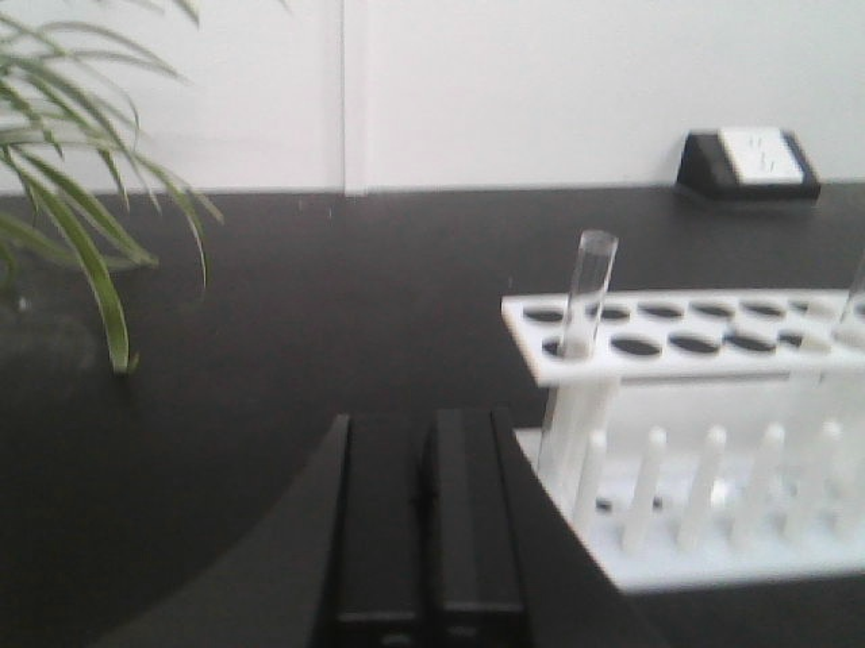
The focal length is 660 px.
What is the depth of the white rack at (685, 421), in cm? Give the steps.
Physical span ≈ 14.3 cm
Opposite edges: (681, 292), (691, 583)
Apparent span = sqrt((691 - 681)^2 + (583 - 292)^2) = 291 px
Depth = focal length * physical span / apparent span = 660 * 14.3 / 291 = 32.4 cm
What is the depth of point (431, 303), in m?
0.544
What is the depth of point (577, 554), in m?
0.082
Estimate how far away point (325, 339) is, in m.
0.482
